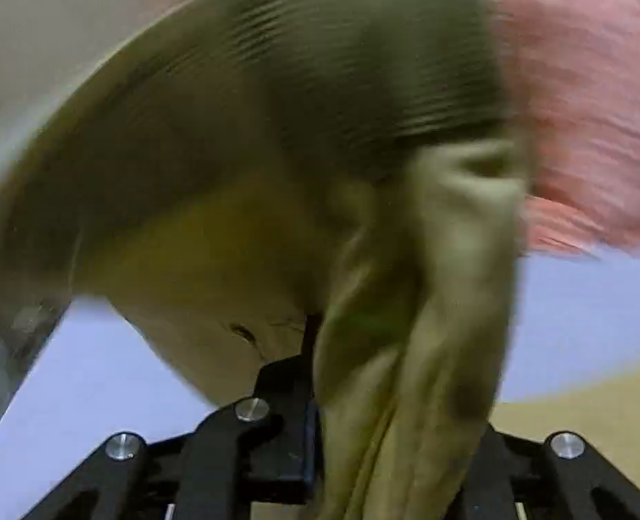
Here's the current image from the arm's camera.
What's the depth of the spot at <22, 455> in this frame (millimeters)?
Answer: 290
What's the depth of the spot at <358, 494> in this frame (millimeters)?
Answer: 70
What's the depth of the spot at <587, 371> in this frame (millimeters)?
Answer: 312
What's the depth of the spot at <460, 422> in this frame (millimeters)?
Answer: 60
What's the depth of the spot at <371, 376> in this frame (millimeters)?
Answer: 72
